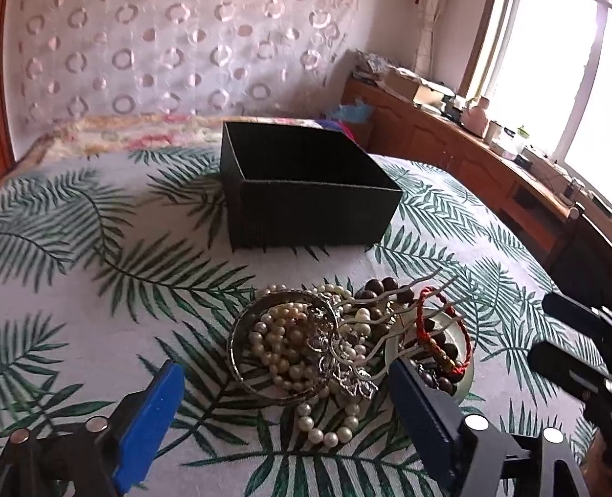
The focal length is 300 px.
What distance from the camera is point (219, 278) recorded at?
19.2 cm

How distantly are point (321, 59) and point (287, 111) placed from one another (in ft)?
1.57

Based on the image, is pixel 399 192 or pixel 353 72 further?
pixel 353 72

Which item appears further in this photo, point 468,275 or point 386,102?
point 386,102

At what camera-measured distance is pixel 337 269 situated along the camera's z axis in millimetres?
226

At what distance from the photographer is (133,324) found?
149 millimetres

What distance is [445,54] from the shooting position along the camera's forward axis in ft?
5.41

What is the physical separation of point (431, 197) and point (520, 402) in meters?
0.28

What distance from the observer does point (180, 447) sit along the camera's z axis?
0.351 feet

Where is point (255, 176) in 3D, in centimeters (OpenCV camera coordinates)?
(-5.1, -7.4, 29.9)

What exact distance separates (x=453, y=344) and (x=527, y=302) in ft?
0.56

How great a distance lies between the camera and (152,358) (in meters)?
0.14

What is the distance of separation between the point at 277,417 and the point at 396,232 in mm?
213

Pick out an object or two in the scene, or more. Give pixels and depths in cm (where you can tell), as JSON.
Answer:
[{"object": "silver metal bangle", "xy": [238, 341]}, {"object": "palm-leaf printed bedspread", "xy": [43, 341], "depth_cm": 11.9}, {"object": "bright window", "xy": [581, 72]}]

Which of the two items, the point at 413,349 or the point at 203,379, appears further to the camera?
the point at 413,349

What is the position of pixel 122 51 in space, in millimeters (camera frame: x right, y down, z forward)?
(-1098, -1280, 1316)

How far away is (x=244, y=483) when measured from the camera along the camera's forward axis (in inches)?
4.01

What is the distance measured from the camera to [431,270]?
0.26m
